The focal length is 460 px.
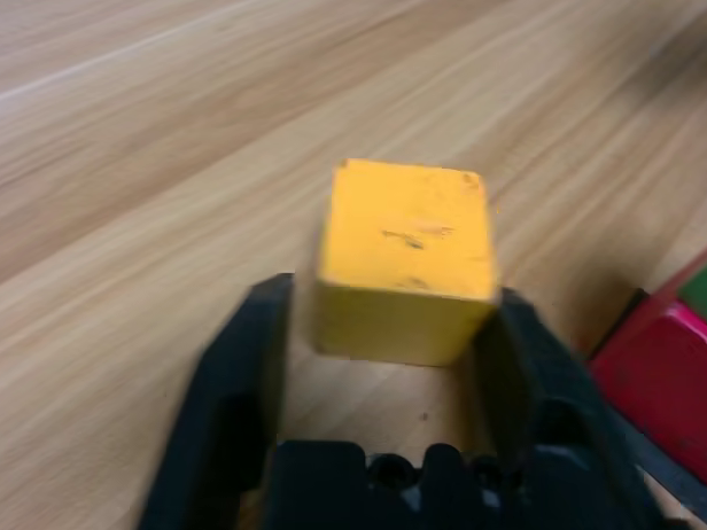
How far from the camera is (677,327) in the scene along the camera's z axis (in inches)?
3.77

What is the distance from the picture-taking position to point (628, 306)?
0.145 m

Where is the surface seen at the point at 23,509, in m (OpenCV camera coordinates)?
(-0.076, 0.056, 0.101)

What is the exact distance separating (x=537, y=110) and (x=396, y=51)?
7.5 centimetres

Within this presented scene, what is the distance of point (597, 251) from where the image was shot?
0.158 m

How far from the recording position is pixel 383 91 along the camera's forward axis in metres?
0.204

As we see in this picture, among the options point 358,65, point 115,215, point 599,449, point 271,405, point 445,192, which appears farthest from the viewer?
point 358,65

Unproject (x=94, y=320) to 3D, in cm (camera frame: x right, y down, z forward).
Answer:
(-7.5, 1.6, 12.9)

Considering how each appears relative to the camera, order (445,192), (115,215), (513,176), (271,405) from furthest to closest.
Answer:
(513,176), (115,215), (445,192), (271,405)

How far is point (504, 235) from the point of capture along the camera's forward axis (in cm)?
16.0

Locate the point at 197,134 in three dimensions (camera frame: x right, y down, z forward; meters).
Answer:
(-0.062, -0.052, 0.178)

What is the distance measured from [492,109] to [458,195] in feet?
0.363

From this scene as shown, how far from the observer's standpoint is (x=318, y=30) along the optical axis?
0.230 meters

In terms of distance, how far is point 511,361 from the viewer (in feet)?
0.296

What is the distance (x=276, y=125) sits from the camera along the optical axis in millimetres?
184

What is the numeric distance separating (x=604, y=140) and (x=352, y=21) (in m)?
0.139

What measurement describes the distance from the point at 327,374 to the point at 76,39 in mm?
203

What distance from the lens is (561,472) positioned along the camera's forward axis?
61 millimetres

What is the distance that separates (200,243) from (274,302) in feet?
0.197

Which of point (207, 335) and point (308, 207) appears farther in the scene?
point (308, 207)

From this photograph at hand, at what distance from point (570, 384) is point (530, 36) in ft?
0.737

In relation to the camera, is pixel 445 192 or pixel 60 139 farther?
pixel 60 139
